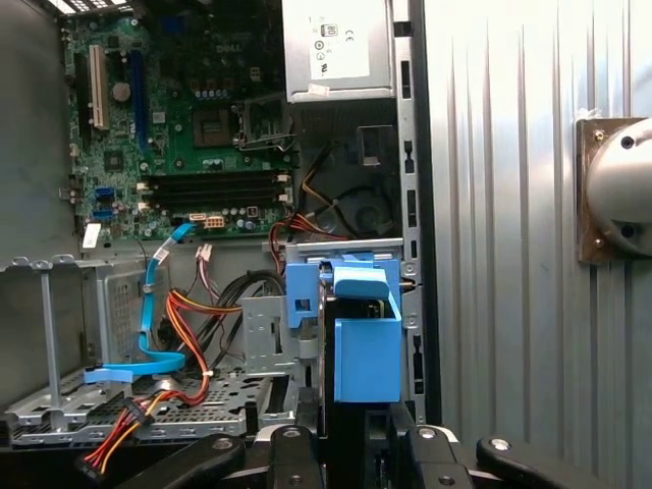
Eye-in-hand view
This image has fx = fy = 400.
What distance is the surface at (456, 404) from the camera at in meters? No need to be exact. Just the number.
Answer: 0.47
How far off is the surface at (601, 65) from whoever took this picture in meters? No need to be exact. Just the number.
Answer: 0.45
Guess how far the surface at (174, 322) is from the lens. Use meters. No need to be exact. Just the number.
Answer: 0.38
